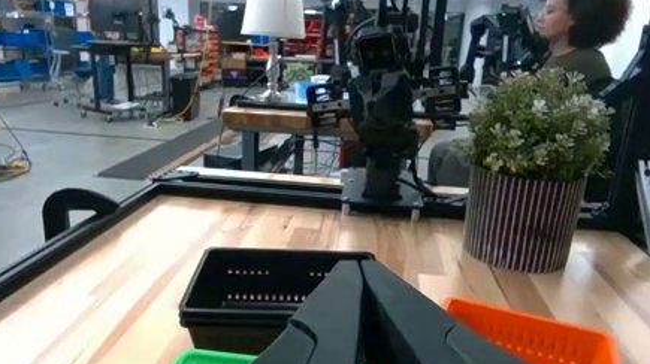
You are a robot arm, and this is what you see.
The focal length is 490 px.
To reach the plant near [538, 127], which way would the black basket near [253, 284] need to slide across the image, right or left?
a: right
b: left
a: right
Which direction on screen, down or up, brings the black basket near [253, 284] to the plant?
a: up
b: down
a: up
For grasp planning: is the width of the plant more than 25 cm?
a: Yes
b: No
b: No
